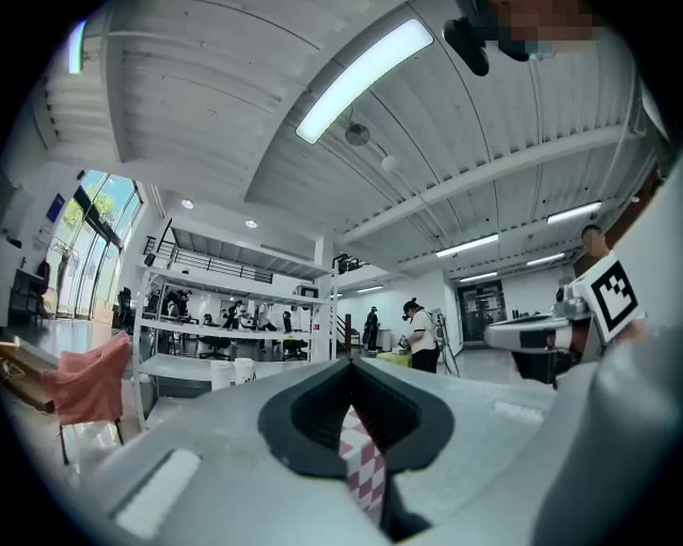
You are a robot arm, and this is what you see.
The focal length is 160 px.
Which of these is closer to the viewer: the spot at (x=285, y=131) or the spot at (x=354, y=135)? the spot at (x=354, y=135)
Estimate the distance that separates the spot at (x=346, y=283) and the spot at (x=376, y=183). 11.8 feet
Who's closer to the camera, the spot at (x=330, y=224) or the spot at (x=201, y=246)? the spot at (x=201, y=246)
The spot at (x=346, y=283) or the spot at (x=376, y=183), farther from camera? the spot at (x=346, y=283)
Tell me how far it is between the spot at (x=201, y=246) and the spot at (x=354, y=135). 6.0 feet
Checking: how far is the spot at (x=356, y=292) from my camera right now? 19.5 feet
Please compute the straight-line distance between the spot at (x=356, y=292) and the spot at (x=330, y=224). 11.8 feet
